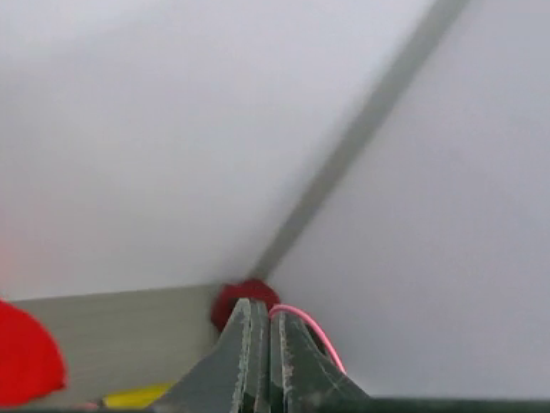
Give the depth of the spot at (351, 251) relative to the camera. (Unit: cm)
98.9
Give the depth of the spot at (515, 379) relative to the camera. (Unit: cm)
77.0
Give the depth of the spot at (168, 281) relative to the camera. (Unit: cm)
102.2
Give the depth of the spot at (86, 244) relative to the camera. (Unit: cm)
84.1
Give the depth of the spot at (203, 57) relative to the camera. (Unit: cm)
72.0
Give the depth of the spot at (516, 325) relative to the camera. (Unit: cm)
77.4
